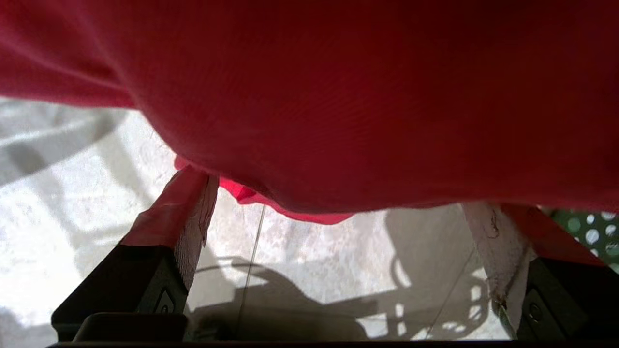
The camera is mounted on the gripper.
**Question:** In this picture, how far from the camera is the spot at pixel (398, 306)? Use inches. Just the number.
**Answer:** 20.1

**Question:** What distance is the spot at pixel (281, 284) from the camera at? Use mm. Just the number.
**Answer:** 470

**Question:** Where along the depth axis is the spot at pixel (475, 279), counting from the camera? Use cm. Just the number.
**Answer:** 50.4

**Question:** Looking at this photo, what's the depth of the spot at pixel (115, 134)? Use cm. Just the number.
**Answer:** 36.3

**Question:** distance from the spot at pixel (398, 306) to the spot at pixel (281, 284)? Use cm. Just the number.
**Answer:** 19.9

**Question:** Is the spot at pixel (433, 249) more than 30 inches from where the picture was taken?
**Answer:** no

